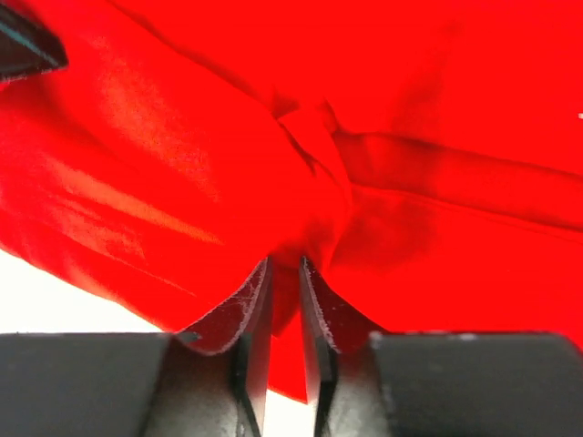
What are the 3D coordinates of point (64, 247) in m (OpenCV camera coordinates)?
(-0.130, 0.016, 0.203)

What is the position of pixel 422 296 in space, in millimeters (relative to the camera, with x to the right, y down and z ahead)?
(55, 32, 146)

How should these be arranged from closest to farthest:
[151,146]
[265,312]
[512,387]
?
[512,387] < [265,312] < [151,146]

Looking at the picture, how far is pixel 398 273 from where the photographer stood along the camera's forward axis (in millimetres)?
146

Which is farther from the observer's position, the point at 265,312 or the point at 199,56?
the point at 199,56

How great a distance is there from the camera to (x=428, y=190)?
136 millimetres

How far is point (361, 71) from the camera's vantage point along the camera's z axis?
4.99 inches

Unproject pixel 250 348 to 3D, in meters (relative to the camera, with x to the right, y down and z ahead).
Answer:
(-0.007, 0.024, 0.067)

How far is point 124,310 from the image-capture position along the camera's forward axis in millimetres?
210

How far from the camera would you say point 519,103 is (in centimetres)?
11.5

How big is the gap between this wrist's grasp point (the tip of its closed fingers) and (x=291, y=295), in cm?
1.2

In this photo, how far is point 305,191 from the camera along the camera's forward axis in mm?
144

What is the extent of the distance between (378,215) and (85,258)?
0.163 m

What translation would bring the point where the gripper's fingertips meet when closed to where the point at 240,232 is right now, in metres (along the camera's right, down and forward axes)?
(-0.020, -0.015, 0.009)

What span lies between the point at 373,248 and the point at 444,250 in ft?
0.088

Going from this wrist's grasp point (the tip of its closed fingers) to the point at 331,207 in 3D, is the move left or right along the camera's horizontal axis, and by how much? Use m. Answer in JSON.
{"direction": "right", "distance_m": 0.018}

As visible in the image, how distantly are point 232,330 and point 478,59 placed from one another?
113 millimetres

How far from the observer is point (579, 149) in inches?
4.47

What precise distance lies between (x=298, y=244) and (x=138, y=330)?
12.5 cm

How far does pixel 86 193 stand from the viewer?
18.0 cm

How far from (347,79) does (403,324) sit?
4.03 inches

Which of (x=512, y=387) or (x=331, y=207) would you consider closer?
(x=512, y=387)

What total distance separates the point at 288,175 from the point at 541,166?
90mm

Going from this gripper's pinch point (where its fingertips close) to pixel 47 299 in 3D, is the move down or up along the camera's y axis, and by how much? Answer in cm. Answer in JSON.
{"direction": "down", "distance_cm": 3.2}

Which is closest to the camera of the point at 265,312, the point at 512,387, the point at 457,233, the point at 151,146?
the point at 512,387

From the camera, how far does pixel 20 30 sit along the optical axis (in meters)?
0.142

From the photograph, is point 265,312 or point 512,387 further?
point 265,312
